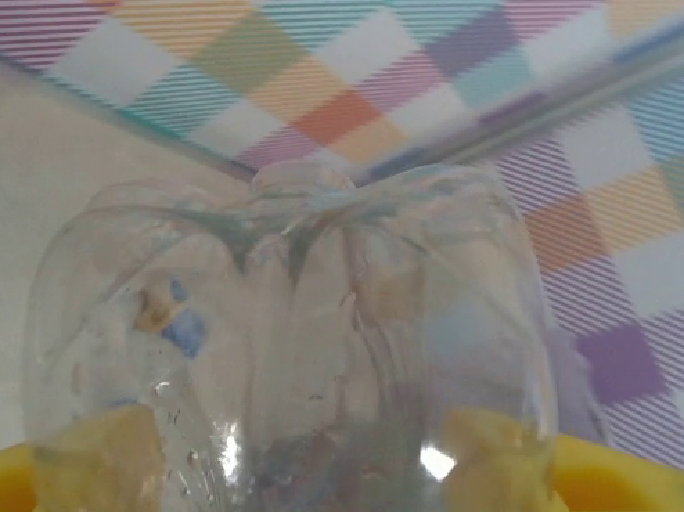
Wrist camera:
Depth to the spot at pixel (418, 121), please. 72.1 centimeters.
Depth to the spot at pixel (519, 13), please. 55.9 centimeters.
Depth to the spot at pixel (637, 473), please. 7.1 centimeters.
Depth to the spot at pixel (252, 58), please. 51.3 centimeters.
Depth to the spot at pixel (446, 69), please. 62.3 centimeters.
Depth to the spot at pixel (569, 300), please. 73.2 centimeters.
